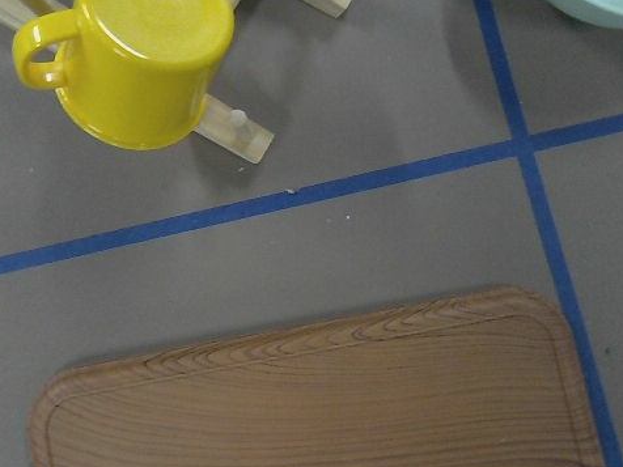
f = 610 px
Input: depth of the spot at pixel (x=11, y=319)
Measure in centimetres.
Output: 34
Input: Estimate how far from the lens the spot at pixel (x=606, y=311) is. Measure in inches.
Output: 14
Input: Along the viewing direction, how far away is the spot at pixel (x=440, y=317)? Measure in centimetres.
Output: 34
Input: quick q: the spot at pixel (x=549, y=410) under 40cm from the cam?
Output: Yes
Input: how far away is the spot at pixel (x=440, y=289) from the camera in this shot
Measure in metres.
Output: 0.35
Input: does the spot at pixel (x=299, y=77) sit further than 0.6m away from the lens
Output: No
